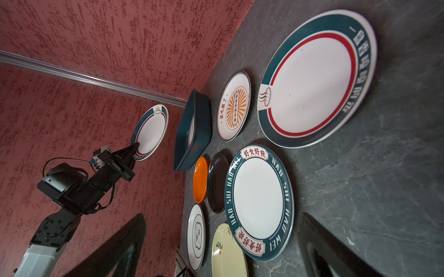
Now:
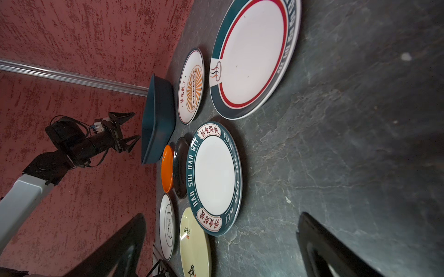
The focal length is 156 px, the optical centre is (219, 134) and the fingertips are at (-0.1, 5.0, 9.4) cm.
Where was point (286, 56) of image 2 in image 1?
[357, 97]
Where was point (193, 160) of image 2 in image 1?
[233, 177]
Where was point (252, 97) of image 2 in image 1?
[309, 129]
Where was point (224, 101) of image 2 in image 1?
[273, 126]
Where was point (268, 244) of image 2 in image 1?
out of view
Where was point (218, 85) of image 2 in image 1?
[266, 110]
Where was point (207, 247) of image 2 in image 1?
[246, 269]
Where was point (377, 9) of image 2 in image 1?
out of view
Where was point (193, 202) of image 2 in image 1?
[232, 220]
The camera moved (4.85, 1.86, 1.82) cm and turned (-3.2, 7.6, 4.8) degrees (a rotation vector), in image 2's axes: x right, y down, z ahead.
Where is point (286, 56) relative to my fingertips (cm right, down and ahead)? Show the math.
In image 1: (357, 97)
Lens distortion: small
Corrected for the turn = (357, 97) rotated by (3.2, -7.6, -4.8) degrees = (322, 82)
Shift in x = 322 − 286 = 36 px
Pixels from centre = 322 − 219 = 103 px
Depth = (focal length × move right − pixels from centre × move ahead) ÷ shift = (156 × 4.85 − 103 × 1.82) ÷ 36 = (756.6 − 187.46) ÷ 36 = 569.14 ÷ 36 = 15.8 cm
Right of the camera ≈ 6.9 cm
Down from the camera ≈ -7.5 cm
From the fingertips = (right, down, depth) − fingertips = (6.9, -7.5, 15.8) − (-0.1, 5.0, 9.4) = (7.0, -12.5, 6.4) cm
Between the fingers? no
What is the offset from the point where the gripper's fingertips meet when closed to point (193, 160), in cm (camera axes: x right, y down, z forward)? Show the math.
In image 1: (233, 177)
Lens distortion: small
Corrected for the turn = (233, 177) rotated by (3.2, -7.6, -4.8) degrees = (215, 167)
Shift in x = 215 − 193 = 22 px
Pixels from centre = 215 − 219 = -4 px
Depth = (focal length × move right − pixels from centre × move ahead) ÷ shift = (156 × 4.85 − (-4) × 1.82) ÷ 22 = (756.6 − (-7.28)) ÷ 22 = 763.88 ÷ 22 = 34.7 cm
Right of the camera ≈ -5.7 cm
Down from the camera ≈ 5.3 cm
From the fingertips = (right, down, depth) − fingertips = (-5.7, 5.3, 34.7) − (-0.1, 5.0, 9.4) = (-5.6, 0.3, 25.3) cm
Between the fingers? no
